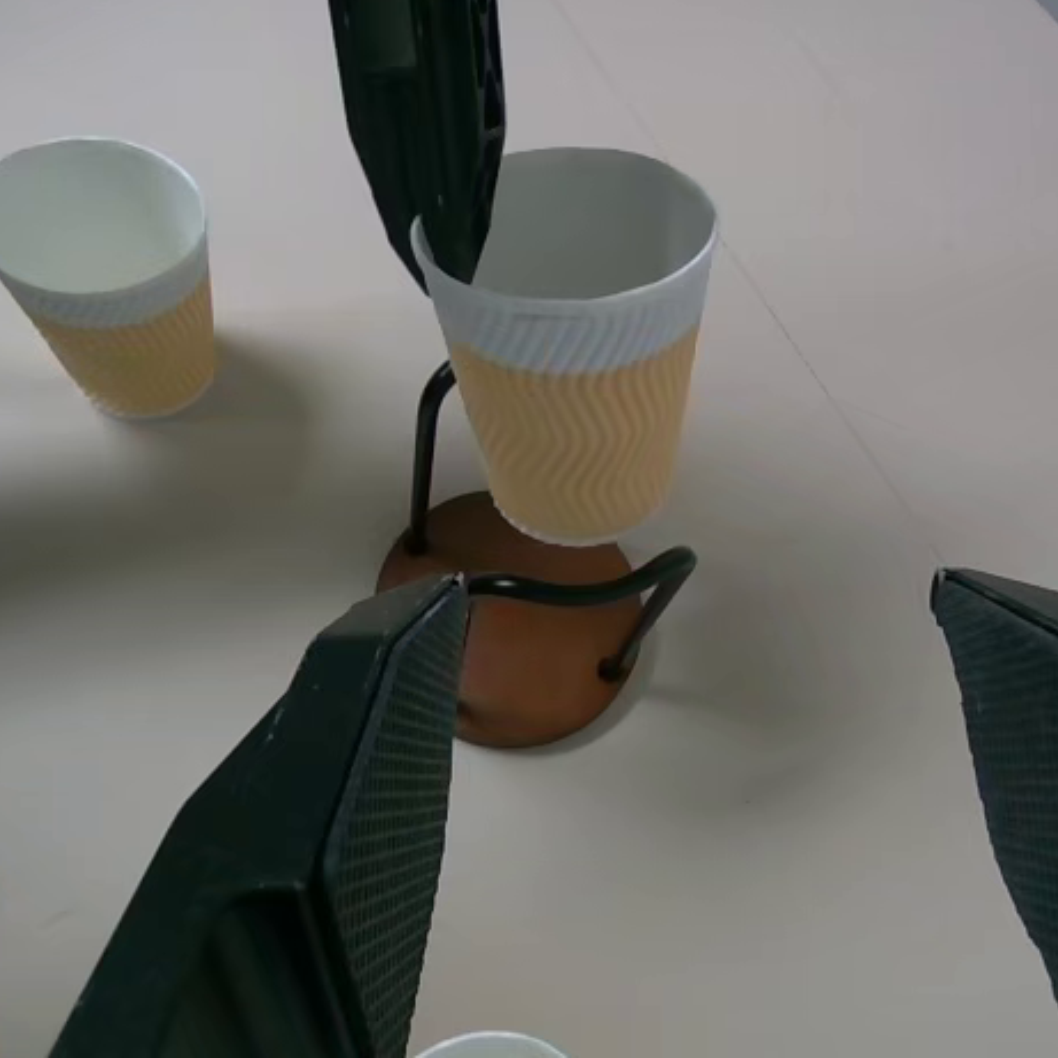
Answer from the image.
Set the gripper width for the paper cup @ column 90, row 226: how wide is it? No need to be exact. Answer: The true width of the paper cup @ column 90, row 226 is 7 cm.
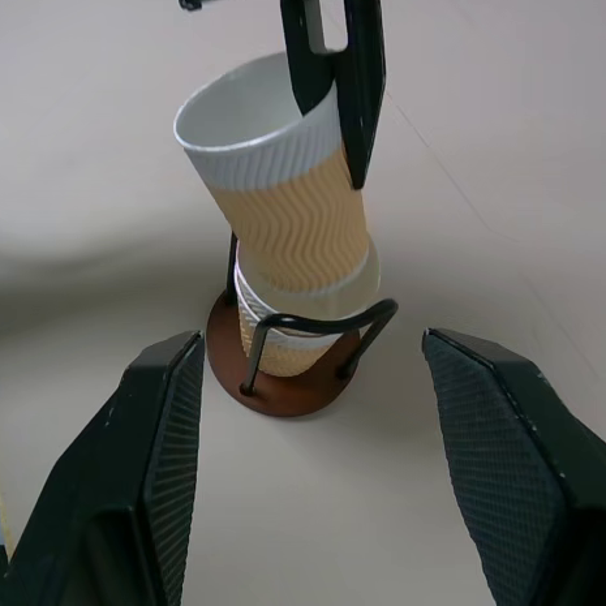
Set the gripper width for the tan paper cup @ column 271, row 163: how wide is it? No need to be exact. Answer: The true width of the tan paper cup @ column 271, row 163 is 5 cm.
